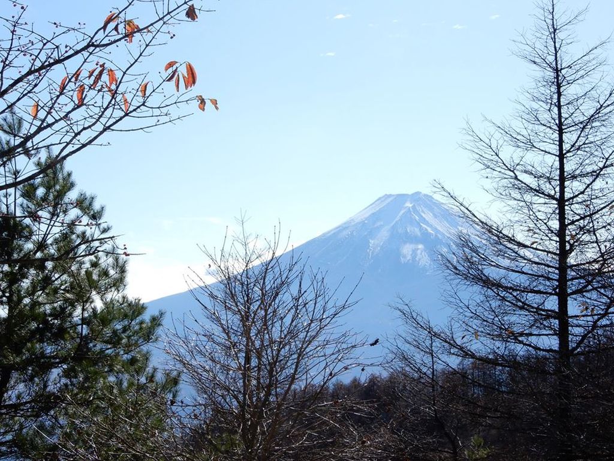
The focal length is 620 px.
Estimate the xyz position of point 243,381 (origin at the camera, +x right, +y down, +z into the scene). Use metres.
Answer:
(-0.60, 1.43, 5.88)

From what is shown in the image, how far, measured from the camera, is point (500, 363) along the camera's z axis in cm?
847

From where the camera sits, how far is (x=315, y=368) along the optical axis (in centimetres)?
698

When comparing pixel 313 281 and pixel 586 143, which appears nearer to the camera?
pixel 313 281

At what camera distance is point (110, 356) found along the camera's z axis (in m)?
8.19

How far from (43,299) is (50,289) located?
0.15m

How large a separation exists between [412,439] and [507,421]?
160 centimetres

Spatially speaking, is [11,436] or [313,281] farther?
[11,436]

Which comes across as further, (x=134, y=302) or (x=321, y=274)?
(x=134, y=302)

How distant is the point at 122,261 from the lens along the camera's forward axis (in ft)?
28.8

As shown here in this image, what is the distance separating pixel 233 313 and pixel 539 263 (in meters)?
4.69

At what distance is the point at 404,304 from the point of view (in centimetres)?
1047

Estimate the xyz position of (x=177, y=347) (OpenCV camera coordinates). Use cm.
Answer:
(-129, 116, 618)

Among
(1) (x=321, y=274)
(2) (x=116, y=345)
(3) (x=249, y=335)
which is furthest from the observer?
(2) (x=116, y=345)

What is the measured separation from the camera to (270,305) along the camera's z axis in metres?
6.08

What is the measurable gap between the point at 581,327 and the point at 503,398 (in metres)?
1.45

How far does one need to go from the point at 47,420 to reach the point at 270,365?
3570 mm

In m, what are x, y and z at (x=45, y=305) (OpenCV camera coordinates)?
(-3.34, 0.96, 7.96)

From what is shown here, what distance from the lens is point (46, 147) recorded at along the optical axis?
3447 mm

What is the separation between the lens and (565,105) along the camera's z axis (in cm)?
914

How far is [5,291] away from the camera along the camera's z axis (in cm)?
770

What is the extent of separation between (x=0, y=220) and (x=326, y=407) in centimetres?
464

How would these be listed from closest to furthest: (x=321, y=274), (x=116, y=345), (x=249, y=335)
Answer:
1. (x=249, y=335)
2. (x=321, y=274)
3. (x=116, y=345)
